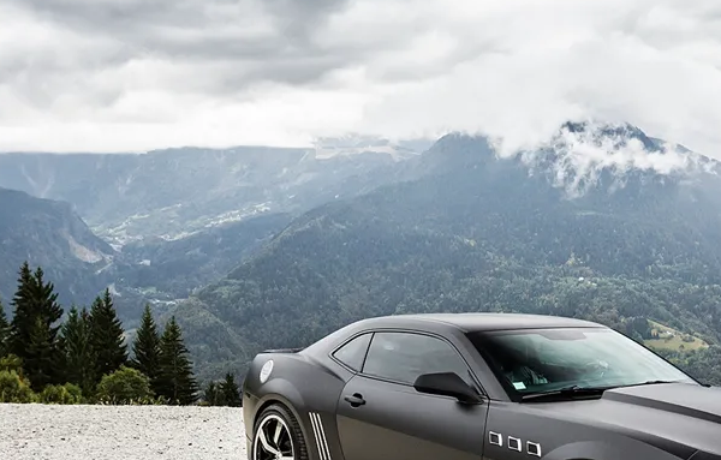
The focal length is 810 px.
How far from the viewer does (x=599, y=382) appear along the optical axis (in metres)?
4.68

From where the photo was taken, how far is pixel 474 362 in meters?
4.81

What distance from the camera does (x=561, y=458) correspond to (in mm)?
3880

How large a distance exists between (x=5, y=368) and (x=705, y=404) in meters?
59.5

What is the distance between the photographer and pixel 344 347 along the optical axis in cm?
593

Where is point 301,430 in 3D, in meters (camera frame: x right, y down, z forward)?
(-0.39, 1.45, 5.90)

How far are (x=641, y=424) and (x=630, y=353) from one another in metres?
1.54

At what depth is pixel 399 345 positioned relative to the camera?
544 centimetres

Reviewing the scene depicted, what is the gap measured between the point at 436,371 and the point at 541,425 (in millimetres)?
996

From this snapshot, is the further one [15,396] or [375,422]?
[15,396]

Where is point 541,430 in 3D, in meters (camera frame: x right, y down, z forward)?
(0.95, 1.04, 4.08)

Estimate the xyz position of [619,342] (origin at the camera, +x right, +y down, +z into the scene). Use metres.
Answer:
(1.81, 0.79, 5.42)

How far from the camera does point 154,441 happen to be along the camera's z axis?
9052 millimetres

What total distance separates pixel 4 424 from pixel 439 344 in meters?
6.69

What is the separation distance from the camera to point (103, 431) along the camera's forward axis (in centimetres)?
956

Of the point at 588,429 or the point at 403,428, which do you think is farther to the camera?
the point at 403,428

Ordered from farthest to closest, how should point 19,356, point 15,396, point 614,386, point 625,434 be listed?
point 19,356 > point 15,396 > point 614,386 > point 625,434

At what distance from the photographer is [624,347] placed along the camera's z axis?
17.6 feet

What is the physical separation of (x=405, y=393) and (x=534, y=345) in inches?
34.0

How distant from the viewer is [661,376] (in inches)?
196

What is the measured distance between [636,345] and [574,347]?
2.28 feet

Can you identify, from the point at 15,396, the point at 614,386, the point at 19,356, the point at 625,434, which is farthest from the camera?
the point at 19,356
